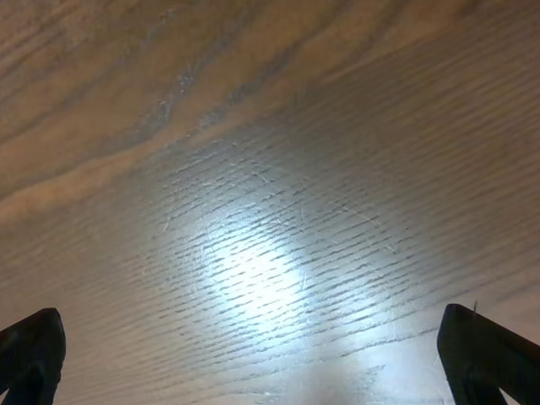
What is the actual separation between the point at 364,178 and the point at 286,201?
0.04m

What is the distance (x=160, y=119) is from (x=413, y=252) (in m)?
0.16

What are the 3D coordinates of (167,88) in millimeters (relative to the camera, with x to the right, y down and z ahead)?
(-52, -58, 191)

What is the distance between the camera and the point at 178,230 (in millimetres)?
221

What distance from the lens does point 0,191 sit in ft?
0.71

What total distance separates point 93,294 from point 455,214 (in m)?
0.22

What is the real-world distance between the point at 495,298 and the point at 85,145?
251 millimetres

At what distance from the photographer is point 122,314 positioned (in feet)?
0.81

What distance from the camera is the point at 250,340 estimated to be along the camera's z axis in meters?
0.25

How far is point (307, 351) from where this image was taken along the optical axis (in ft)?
0.82

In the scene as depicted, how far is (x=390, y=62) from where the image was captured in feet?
0.60

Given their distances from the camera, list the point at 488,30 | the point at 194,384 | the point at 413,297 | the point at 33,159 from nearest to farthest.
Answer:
1. the point at 488,30
2. the point at 33,159
3. the point at 413,297
4. the point at 194,384

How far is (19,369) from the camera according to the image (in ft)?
0.25

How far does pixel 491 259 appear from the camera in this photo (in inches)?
8.70

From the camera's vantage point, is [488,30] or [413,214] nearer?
[488,30]

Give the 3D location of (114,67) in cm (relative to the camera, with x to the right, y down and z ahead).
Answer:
(-7.9, -6.8, 18.8)

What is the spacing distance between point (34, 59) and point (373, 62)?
0.559 ft

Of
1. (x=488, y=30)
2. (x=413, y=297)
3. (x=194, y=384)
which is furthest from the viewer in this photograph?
(x=194, y=384)

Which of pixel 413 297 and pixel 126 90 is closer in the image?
pixel 126 90

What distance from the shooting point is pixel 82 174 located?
0.21m

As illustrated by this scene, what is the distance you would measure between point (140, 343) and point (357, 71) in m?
0.22

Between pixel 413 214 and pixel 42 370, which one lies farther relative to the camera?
pixel 413 214

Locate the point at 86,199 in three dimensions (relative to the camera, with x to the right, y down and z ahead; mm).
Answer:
(-107, -2, 216)
